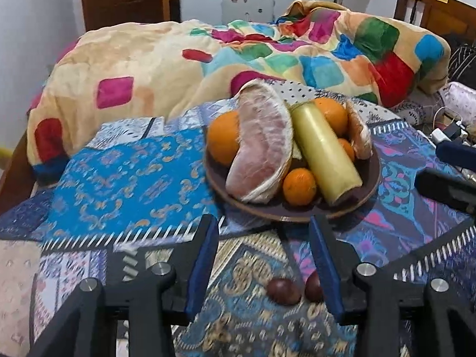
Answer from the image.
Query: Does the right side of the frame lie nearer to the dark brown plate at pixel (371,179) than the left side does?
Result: Yes.
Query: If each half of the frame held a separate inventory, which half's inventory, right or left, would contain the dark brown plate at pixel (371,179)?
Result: Right.
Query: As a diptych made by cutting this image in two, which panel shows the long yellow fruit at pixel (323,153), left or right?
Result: Right.
